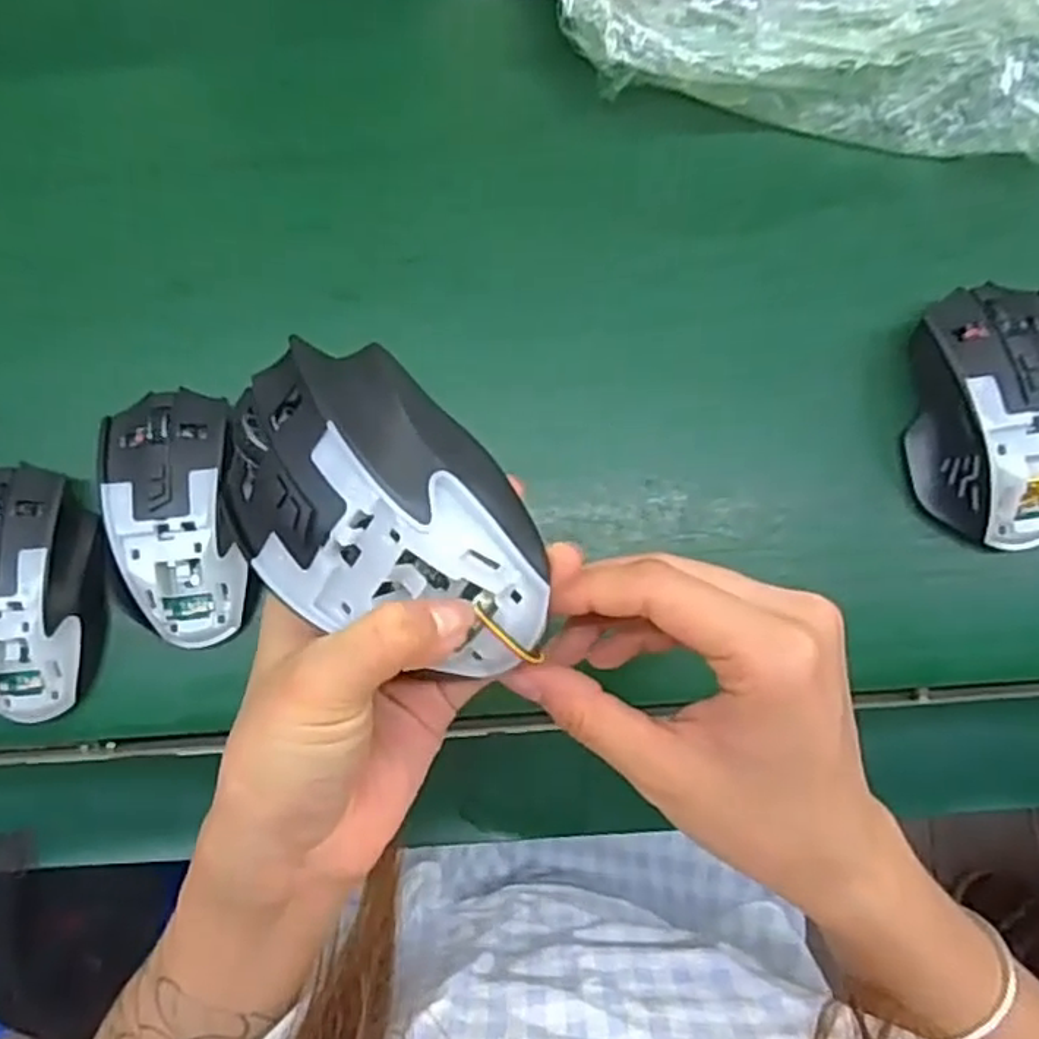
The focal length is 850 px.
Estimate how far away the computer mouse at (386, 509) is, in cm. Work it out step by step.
Opposite edges: (253, 378), (535, 658)
Real span ≈ 11.2 cm
Span in pixels = √((535 − 253)² + (658 − 378)²) = 397 px
Depth = focal length × real span / span in pixels = 850 × 11.2 / 397 = 24.0 cm
